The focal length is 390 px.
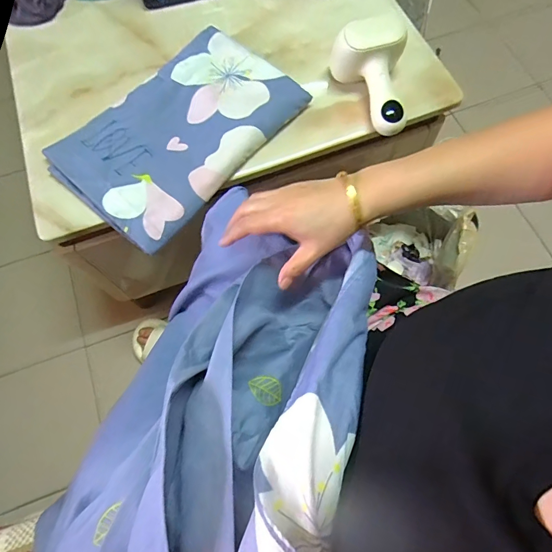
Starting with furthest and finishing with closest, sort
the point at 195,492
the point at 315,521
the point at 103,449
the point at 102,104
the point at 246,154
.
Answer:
the point at 102,104, the point at 246,154, the point at 103,449, the point at 195,492, the point at 315,521

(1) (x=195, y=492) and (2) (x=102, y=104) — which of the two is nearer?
(1) (x=195, y=492)

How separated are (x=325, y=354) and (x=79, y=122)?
605mm

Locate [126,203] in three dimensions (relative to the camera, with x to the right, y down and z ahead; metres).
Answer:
(-0.229, -0.110, 0.598)

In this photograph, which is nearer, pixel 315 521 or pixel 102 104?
pixel 315 521

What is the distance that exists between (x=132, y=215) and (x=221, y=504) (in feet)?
1.397

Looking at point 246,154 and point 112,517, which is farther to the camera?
point 246,154

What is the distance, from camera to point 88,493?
421mm

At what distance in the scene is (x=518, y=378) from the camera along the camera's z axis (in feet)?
0.961

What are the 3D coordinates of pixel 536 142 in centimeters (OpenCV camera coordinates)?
(24.5, -12.6, 36.8)

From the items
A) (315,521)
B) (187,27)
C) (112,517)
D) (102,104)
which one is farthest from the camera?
(187,27)

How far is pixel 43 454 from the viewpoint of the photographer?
0.912 meters

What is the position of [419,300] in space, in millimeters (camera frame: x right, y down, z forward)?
(187, 32, 511)

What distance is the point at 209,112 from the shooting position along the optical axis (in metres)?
0.649

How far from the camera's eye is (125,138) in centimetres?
64.0

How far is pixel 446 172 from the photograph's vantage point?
0.378 meters

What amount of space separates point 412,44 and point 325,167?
0.832 ft

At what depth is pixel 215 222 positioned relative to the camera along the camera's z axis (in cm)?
54.2

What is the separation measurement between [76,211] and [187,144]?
20.4cm

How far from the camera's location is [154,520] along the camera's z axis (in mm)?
322

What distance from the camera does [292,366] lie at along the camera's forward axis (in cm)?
47.1

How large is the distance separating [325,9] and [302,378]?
75.6cm

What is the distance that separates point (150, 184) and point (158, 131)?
103mm
